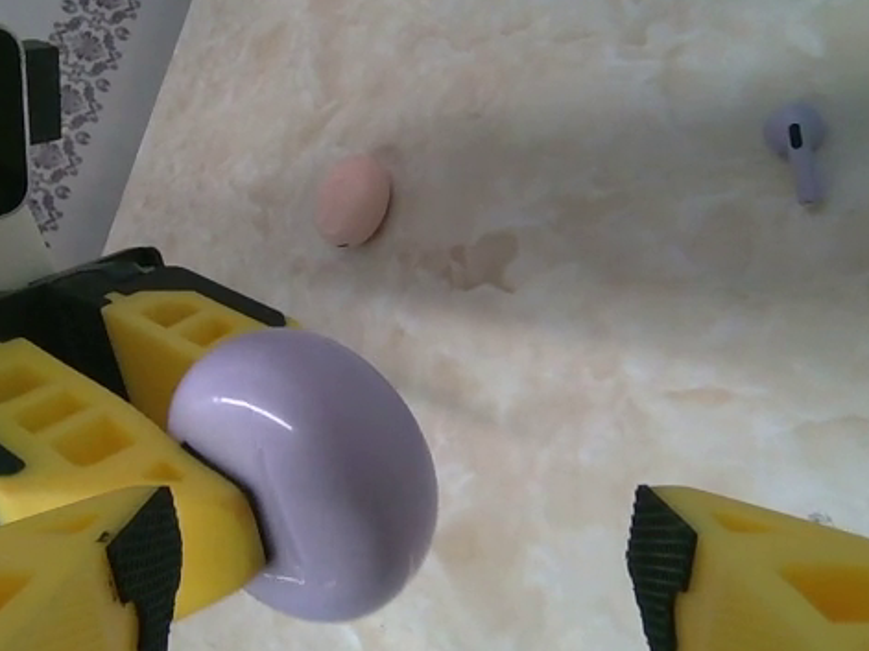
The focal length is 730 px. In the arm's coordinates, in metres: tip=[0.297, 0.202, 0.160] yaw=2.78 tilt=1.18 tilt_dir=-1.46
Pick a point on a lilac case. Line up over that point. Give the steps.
Lilac case: pixel (307, 473)
Where the gripper would land: (843, 585)
Gap right in the image ~ -0.016 m
Gap up in the image ~ 0.009 m
Image right, in the arm's axes = (cos(yaw), sin(yaw)) = (cos(2.78), sin(2.78)) = (-0.935, 0.354)
Image up, in the arm's axes = (-sin(yaw), cos(yaw)) = (-0.354, -0.935)
Move = gap right * image right + gap up * image up = -0.016 * (-0.935, 0.354) + 0.009 * (-0.354, -0.935) = (0.012, -0.014) m
Target = tip + move = (0.297, 0.202) + (0.012, -0.014) = (0.309, 0.188) m
Length of the move = sqrt(0.012**2 + (-0.014)**2) = 0.018 m
Already lined up (within 0.02 m)? 0.018 < 0.02, so yes
